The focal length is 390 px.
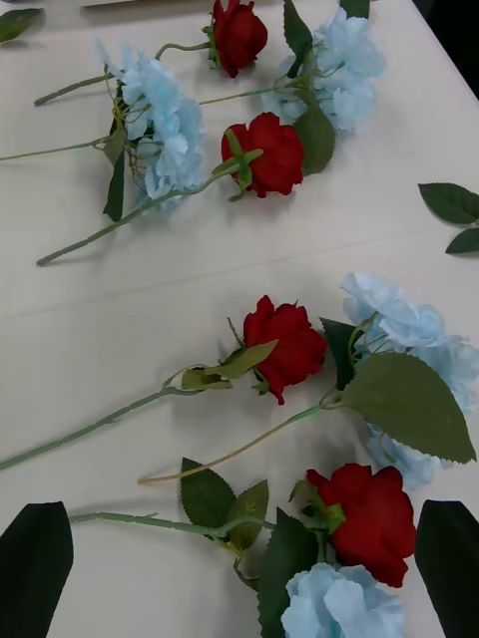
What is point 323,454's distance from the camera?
13.93 inches

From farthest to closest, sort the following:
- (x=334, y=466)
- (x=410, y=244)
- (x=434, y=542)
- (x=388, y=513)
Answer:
(x=410, y=244) → (x=334, y=466) → (x=388, y=513) → (x=434, y=542)

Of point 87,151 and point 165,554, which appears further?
point 87,151

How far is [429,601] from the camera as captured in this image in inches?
12.26

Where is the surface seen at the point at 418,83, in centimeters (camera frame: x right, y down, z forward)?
(25.6, -33.0, 53.8)

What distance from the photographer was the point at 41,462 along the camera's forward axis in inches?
13.74

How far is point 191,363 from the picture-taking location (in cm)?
38.4

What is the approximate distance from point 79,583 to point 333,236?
409mm

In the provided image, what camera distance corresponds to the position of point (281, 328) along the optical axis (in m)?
0.337

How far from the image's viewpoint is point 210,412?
36.7 cm

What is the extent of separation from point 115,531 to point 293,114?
51.7 cm

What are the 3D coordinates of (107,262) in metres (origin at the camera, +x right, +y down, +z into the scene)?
(-0.138, -0.063, 0.426)

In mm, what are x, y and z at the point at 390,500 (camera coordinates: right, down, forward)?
(112, 130, 280)

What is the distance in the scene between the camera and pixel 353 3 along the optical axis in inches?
23.10

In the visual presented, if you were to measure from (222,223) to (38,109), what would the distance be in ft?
1.001

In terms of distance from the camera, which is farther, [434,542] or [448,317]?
[448,317]

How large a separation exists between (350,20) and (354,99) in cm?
7.9

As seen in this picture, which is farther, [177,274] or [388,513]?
[177,274]

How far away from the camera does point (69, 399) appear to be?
37.0cm

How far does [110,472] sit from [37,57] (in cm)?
57.4

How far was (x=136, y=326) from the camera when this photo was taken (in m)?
0.398

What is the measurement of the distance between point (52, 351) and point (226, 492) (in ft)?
0.709

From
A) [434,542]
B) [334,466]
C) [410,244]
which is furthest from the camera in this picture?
[410,244]
